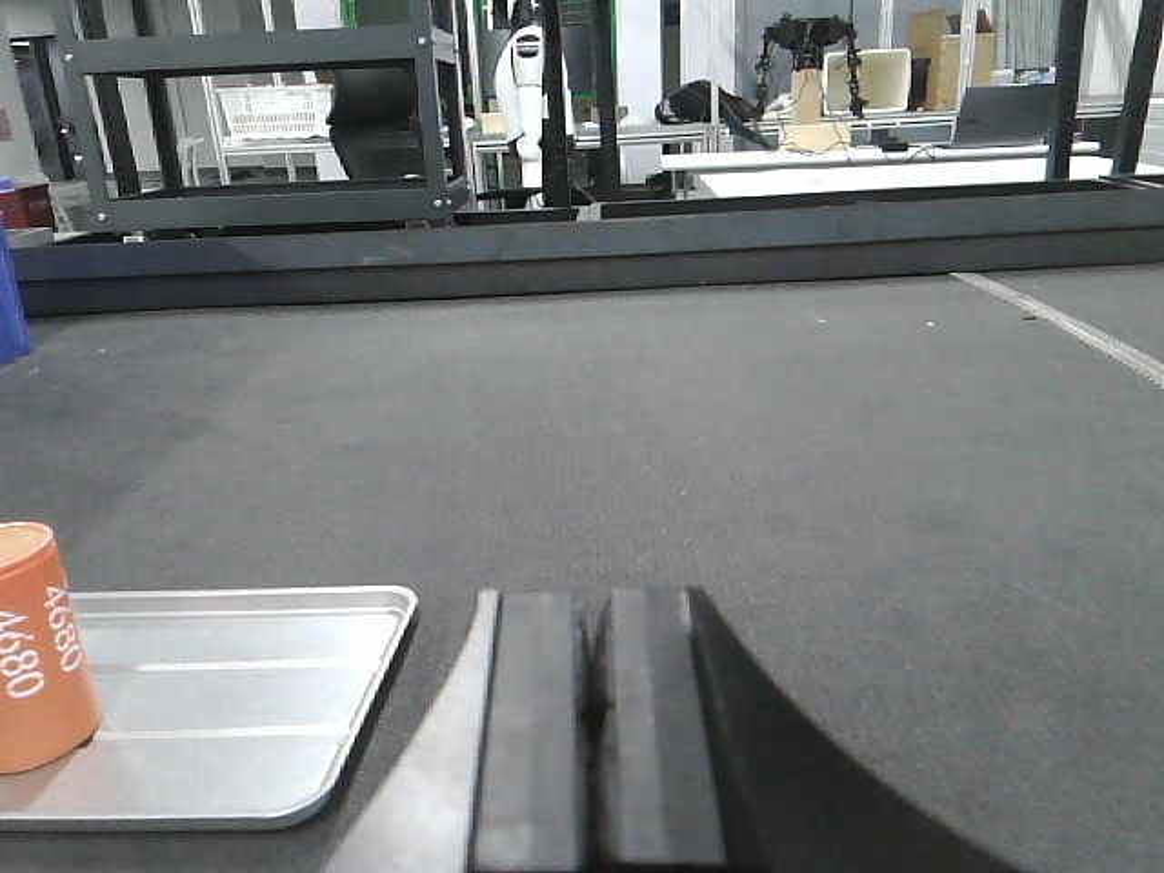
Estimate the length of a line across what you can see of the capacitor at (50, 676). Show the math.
Actual size ≈ 8.8 cm
Edge pixels: (50, 528), (50, 762)
Apparent size = 762 - 528 = 234 px
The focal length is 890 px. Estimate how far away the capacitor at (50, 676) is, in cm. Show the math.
Distance from the camera = focal length × actual size / apparent size = 890 × 8.8 / 234 = 33.5 cm
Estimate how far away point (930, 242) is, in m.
1.015
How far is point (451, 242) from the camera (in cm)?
103.5
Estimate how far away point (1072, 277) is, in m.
0.976
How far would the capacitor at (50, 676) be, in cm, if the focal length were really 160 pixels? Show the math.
Distance from the camera = focal length × actual size / apparent size = 160 × 8.8 / 234 = 6.0 cm
